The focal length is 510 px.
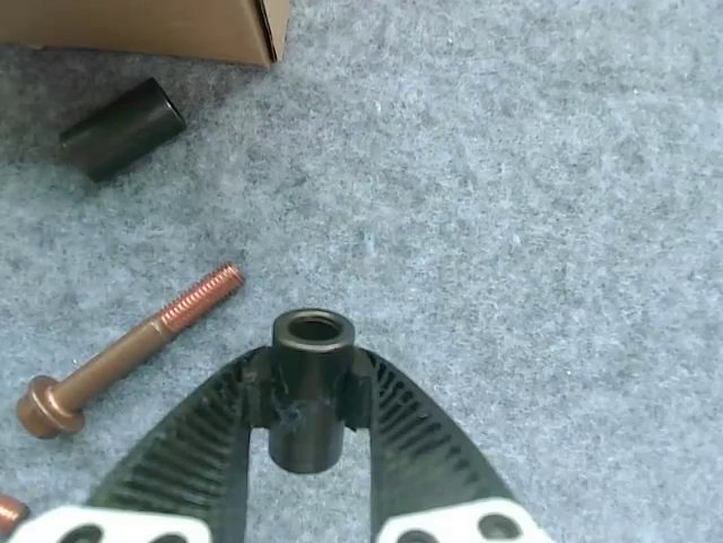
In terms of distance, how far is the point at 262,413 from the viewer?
0.366ft

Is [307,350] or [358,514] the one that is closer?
[307,350]

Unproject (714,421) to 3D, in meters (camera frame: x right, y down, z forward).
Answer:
(0.110, 0.048, 0.157)

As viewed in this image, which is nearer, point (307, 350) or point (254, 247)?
point (307, 350)

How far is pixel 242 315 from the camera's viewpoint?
0.159 m

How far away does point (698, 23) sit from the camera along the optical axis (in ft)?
0.564

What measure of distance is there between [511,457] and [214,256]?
110 millimetres

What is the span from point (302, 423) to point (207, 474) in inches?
1.17

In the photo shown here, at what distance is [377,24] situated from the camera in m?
0.171

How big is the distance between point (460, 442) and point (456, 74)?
12.2 cm

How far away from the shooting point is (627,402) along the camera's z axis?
0.158m

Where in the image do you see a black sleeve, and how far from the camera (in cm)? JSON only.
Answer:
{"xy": [305, 391], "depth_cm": 11.0}

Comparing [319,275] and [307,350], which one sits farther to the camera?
[319,275]

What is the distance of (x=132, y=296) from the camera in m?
0.160

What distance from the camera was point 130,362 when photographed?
0.489ft

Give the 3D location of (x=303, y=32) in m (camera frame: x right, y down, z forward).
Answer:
(-0.016, -0.076, 0.170)

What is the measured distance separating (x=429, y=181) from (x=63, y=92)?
12.2 centimetres

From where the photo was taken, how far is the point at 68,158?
0.541ft
